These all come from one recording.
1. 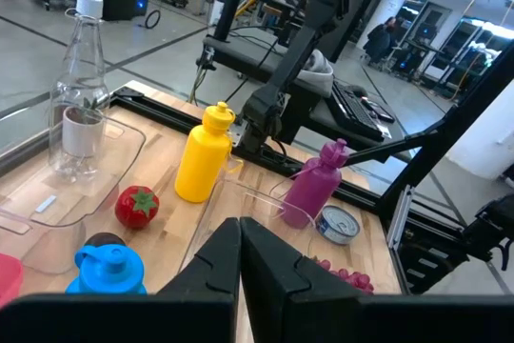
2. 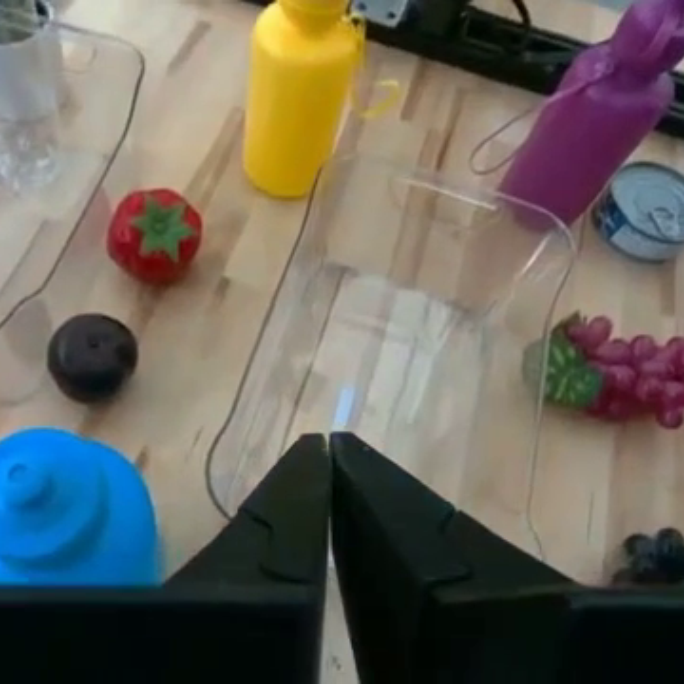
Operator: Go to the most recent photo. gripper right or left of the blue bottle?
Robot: Right.
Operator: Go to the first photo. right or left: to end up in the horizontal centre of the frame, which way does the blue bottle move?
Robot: Right.
